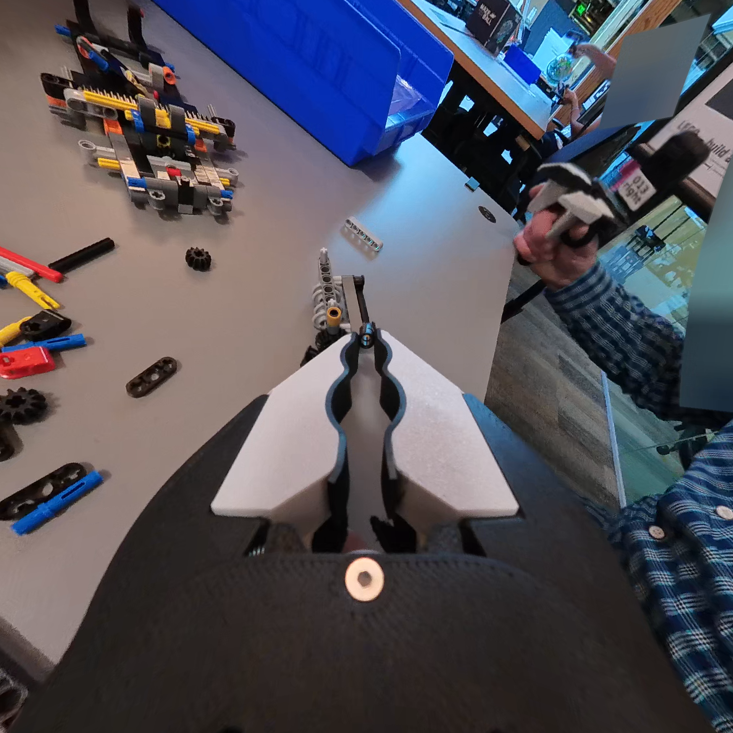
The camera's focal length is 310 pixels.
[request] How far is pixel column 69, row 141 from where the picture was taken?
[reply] 18 cm
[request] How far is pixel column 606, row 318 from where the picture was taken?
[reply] 45 cm
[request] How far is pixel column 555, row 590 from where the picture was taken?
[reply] 5 cm
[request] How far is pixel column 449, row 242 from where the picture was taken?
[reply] 36 cm
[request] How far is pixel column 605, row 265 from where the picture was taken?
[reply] 355 cm
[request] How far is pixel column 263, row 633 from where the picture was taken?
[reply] 4 cm
